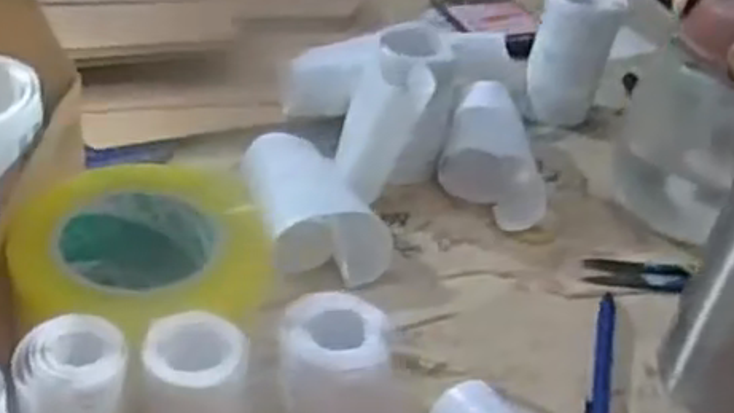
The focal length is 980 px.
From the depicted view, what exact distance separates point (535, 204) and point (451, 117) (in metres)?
0.086

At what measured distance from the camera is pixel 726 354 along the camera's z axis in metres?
0.543

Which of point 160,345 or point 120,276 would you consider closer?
point 160,345

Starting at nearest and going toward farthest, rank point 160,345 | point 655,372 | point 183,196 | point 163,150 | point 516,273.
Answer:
point 160,345, point 183,196, point 655,372, point 516,273, point 163,150

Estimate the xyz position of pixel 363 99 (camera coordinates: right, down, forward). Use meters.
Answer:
(-0.003, -0.070, 0.652)

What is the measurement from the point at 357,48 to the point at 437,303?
0.581 feet

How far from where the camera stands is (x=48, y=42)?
1.853 feet

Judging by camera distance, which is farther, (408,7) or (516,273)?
(408,7)

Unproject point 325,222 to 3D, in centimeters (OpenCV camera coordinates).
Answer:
(-2.6, 1.0, 59.3)

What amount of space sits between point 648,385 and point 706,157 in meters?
0.199

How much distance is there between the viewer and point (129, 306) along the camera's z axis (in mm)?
451

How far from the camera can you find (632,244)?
0.675 meters

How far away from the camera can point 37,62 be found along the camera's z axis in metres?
0.564

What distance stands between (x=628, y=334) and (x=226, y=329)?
0.908ft

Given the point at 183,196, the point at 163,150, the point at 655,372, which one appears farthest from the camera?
the point at 163,150

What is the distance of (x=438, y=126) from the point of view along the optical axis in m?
0.701

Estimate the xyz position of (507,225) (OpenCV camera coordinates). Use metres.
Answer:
(0.091, 0.013, 0.678)

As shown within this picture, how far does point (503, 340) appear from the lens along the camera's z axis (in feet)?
1.927

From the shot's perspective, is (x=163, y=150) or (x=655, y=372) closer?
(x=655, y=372)

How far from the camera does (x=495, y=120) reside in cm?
71.1

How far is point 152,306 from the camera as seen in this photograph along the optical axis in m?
0.455

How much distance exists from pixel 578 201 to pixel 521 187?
0.154ft

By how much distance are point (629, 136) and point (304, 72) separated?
0.230m
